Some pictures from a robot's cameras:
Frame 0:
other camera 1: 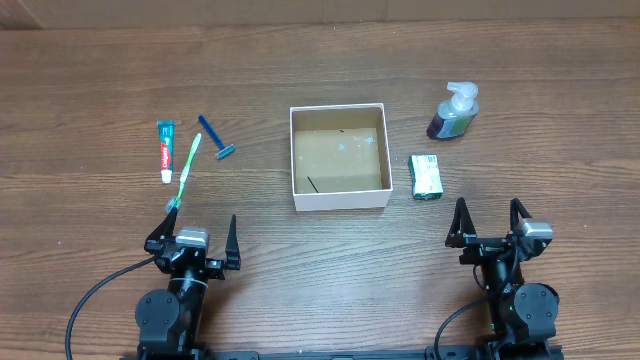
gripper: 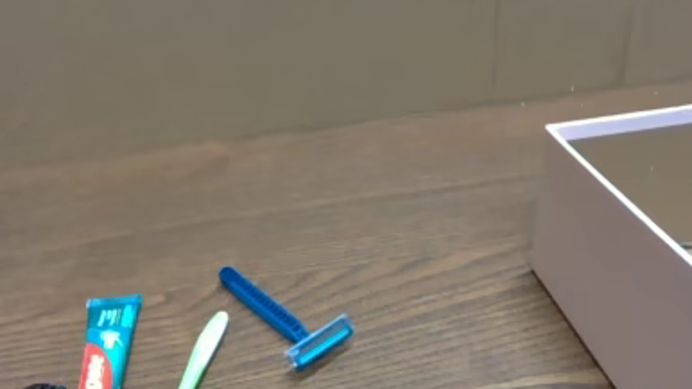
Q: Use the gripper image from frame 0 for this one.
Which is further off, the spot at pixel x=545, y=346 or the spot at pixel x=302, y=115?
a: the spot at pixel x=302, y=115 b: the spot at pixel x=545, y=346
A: a
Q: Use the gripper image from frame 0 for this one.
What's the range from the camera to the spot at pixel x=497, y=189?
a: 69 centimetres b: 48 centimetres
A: b
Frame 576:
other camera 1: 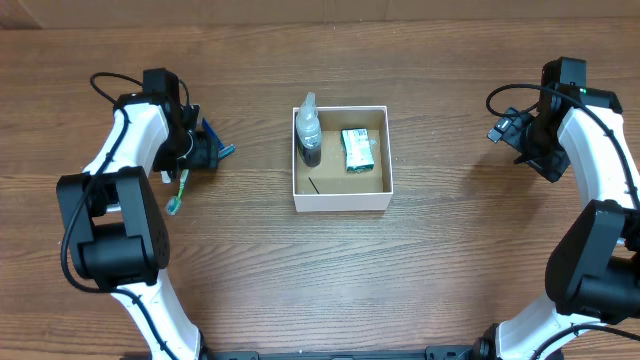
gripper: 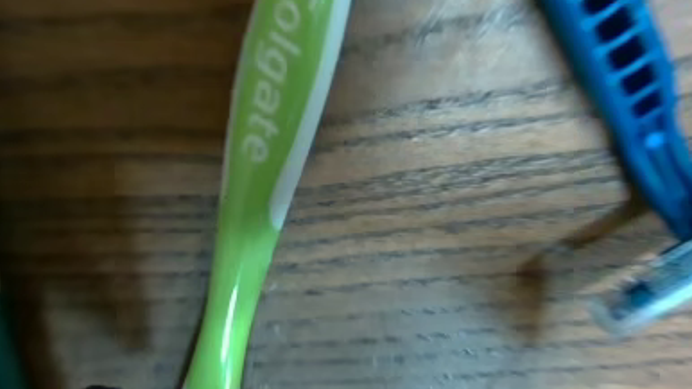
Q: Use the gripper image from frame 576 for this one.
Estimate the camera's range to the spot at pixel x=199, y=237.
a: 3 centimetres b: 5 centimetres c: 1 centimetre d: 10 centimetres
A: d
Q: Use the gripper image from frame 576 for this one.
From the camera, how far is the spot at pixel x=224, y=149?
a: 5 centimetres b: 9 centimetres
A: b
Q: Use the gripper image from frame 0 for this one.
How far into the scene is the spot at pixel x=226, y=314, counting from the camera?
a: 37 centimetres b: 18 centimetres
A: a
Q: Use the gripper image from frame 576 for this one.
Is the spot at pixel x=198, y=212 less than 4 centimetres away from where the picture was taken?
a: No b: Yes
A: a
